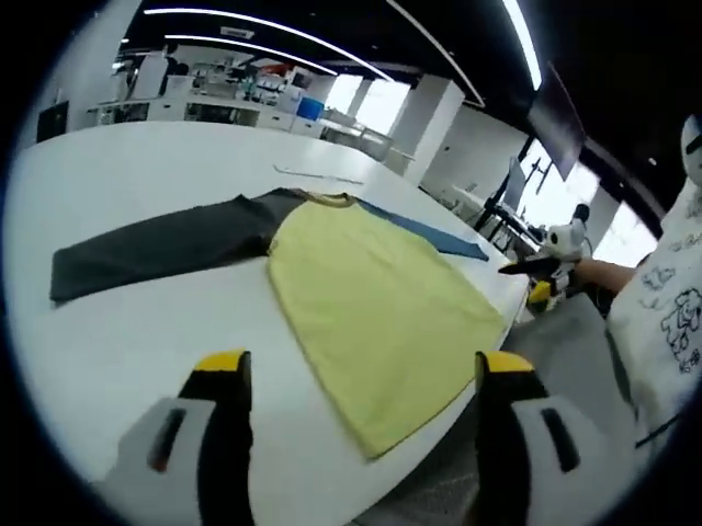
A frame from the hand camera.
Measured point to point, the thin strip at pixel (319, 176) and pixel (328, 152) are 40.5 centimetres apart.
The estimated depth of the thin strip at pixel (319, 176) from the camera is 59.6 centimetres.
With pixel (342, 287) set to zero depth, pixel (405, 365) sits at -5.9 centimetres.
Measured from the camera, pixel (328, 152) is 92.6 centimetres away.
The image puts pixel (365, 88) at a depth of 542.4 centimetres.
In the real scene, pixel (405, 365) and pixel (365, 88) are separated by 720.8 centimetres, point to point.
